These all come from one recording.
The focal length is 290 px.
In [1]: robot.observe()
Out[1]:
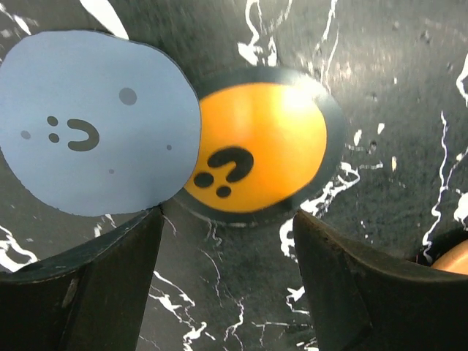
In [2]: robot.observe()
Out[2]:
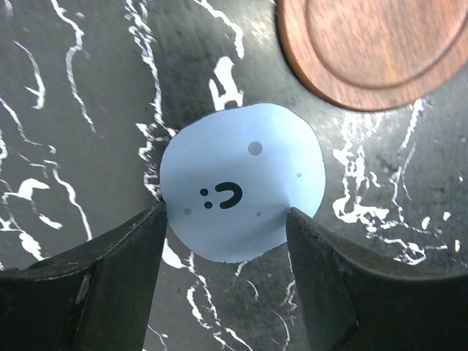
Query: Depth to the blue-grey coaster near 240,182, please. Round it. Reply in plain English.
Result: Approximately 14 centimeters.
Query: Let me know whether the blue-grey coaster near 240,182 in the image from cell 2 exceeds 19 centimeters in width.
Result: nope
